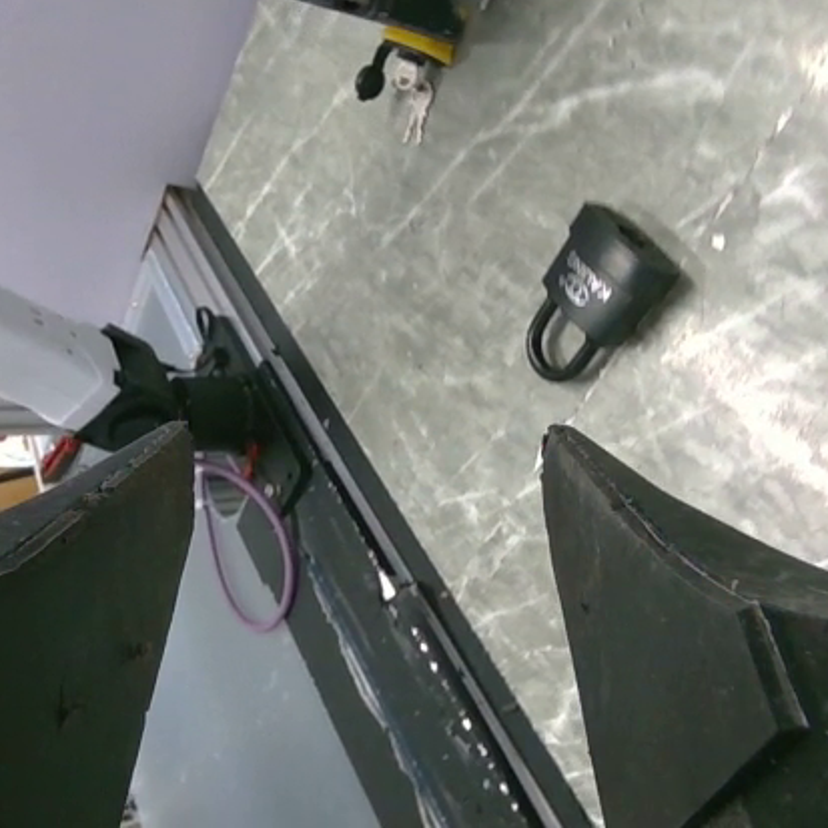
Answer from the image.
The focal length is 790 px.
> Suppose the robot spins its wrist half a turn around the camera's viewing axis. Would the black padlock then appear right or left of the silver key at <424, 95>?
[a] left
[b] right
[a]
> Assuming the lens faces south, is the silver key at <424, 95> east or west of the black padlock?
[a] west
[b] east
[b]
> If you spun the picture half a turn, which of the silver key at <424, 95> or the black padlock would sit higher in the frame?
[a] the black padlock
[b] the silver key
[a]
